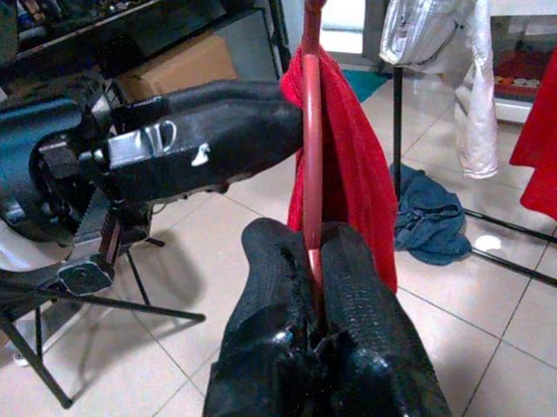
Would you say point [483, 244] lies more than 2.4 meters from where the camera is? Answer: No
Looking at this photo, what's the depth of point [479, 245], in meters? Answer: 1.01 meters
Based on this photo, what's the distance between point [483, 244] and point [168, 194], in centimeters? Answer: 111 centimeters
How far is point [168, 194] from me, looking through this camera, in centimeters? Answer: 12 centimeters
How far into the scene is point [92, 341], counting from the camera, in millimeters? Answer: 1170 millimeters
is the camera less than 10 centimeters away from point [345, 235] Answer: Yes
